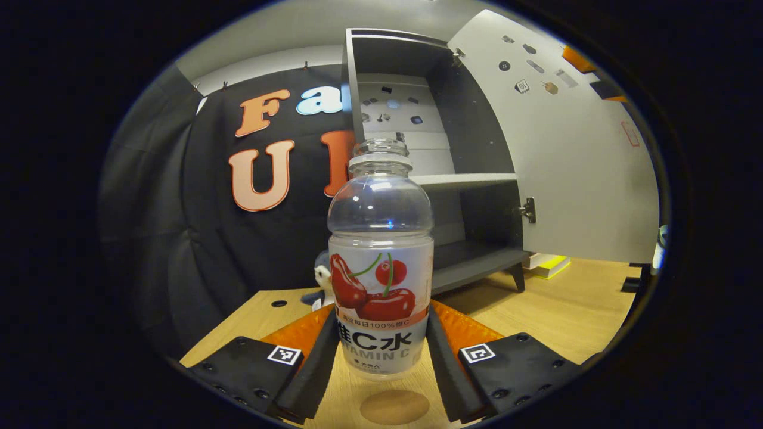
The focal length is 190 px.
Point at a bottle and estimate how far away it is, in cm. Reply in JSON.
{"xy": [380, 209], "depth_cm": 9.3}
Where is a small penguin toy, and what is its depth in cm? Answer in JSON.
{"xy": [322, 270], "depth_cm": 32.2}
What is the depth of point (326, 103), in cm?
72.0
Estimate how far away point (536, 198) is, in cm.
30.1
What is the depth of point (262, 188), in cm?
66.3
